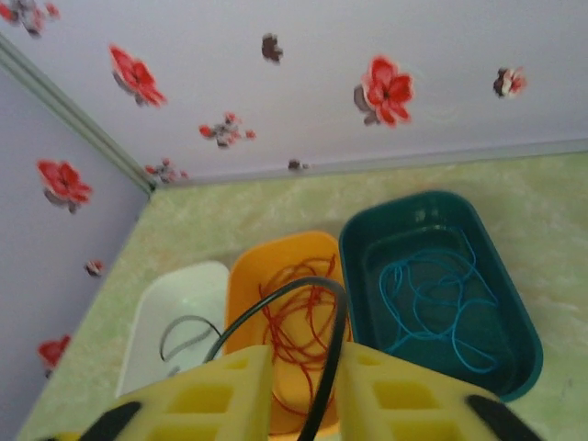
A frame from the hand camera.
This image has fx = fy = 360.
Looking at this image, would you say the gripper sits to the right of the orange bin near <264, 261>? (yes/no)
yes
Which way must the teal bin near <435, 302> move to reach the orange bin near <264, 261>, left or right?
left
